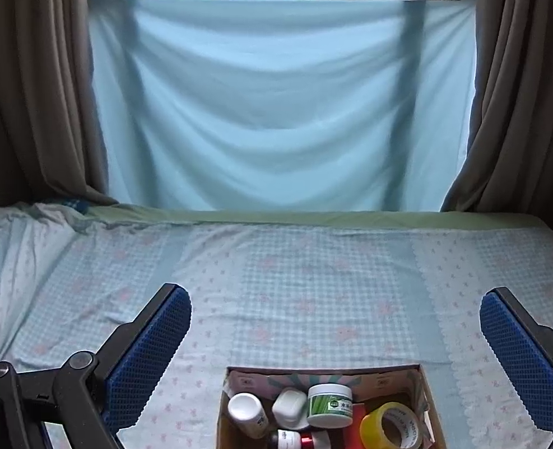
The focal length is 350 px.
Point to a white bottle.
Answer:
(247,413)

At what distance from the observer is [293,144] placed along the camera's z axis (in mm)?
1021

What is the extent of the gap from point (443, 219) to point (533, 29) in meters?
0.607

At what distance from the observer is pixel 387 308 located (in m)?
0.699

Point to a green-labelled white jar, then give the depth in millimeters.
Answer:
(330, 406), 447 millimeters

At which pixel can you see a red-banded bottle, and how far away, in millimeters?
(296, 445), 437 millimeters

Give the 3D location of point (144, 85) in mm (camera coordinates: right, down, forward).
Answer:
(-429, -418, 965)

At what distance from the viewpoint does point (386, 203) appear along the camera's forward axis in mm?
1108

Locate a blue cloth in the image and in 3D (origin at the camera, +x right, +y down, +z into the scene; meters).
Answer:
[281,99], at (0.008, -0.360, 0.954)

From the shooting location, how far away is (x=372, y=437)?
1.387 ft

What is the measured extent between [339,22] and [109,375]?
0.981 metres

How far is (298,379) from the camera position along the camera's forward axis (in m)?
0.511

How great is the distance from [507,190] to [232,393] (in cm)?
89.8

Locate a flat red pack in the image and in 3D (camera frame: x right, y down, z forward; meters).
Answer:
[355,442], at (0.104, 0.337, 0.443)

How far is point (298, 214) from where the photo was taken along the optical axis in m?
0.989

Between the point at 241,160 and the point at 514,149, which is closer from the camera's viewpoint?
the point at 514,149

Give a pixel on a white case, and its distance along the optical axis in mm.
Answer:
[289, 407], 486 mm

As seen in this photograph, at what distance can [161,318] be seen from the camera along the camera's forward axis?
9.8 cm

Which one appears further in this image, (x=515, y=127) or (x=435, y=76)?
(x=435, y=76)

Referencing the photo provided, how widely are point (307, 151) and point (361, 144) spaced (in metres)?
0.166

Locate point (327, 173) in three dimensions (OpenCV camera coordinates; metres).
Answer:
(0.159, -0.159, 1.065)

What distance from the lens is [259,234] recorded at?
90.8 centimetres

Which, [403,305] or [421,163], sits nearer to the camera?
[403,305]
